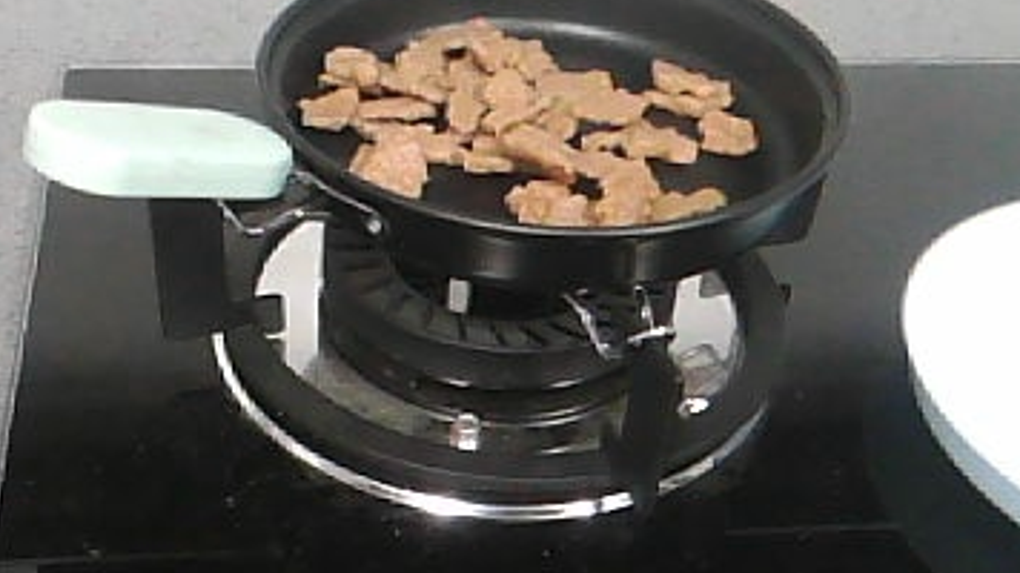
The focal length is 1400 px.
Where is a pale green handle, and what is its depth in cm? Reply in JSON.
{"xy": [95, 147], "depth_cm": 29.9}
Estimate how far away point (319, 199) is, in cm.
37.1
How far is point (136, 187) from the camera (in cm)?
30.5
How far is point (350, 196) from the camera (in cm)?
35.5
